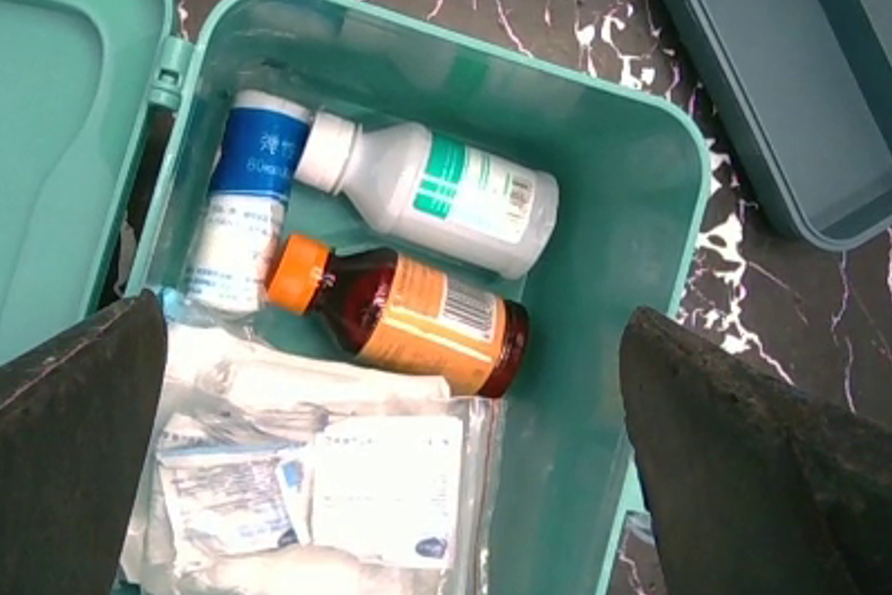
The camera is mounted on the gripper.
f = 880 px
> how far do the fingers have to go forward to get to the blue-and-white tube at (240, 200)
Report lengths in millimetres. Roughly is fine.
132mm
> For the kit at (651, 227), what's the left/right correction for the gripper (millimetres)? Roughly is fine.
right 84mm
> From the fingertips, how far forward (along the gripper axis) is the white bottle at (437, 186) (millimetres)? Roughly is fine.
136mm
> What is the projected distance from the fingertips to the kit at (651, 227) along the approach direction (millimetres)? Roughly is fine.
98mm
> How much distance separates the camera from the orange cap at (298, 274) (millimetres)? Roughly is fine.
328mm
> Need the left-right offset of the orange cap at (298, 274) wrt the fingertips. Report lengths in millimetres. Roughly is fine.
left 36mm
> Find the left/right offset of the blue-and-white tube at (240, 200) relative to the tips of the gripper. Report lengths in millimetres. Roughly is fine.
left 58mm
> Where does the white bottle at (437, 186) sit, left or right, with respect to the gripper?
right
